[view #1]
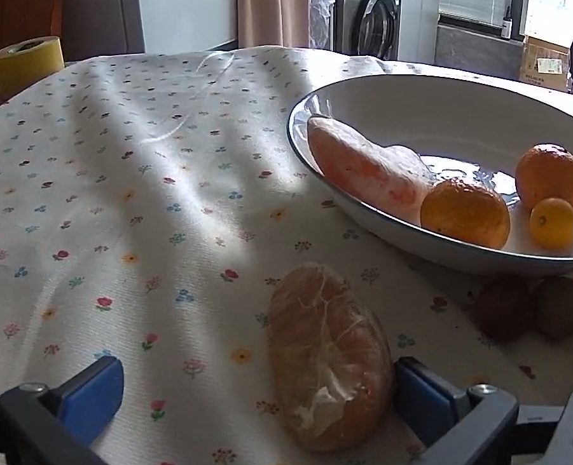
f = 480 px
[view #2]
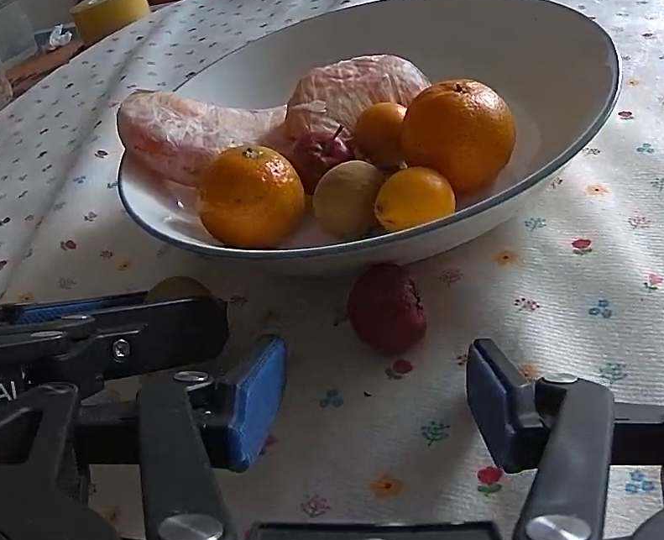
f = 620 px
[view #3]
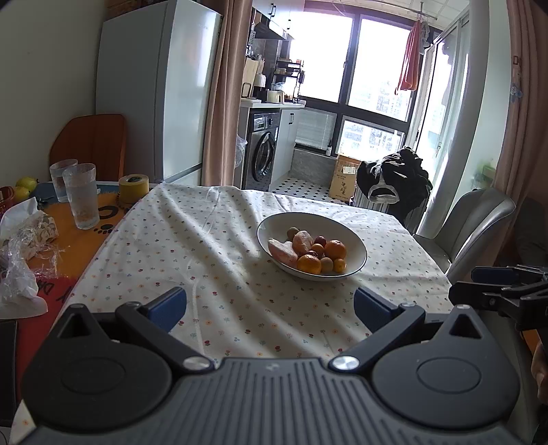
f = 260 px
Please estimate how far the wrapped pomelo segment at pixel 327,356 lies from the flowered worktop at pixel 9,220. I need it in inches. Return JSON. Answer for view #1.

{"result_in": 7.9}

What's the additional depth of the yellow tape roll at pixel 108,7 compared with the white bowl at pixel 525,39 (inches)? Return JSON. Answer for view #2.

{"result_in": 11.4}

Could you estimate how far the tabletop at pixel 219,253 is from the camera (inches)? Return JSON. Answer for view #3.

{"result_in": 16.9}

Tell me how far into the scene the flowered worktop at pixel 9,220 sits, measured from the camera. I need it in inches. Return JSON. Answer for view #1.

{"result_in": 9.3}

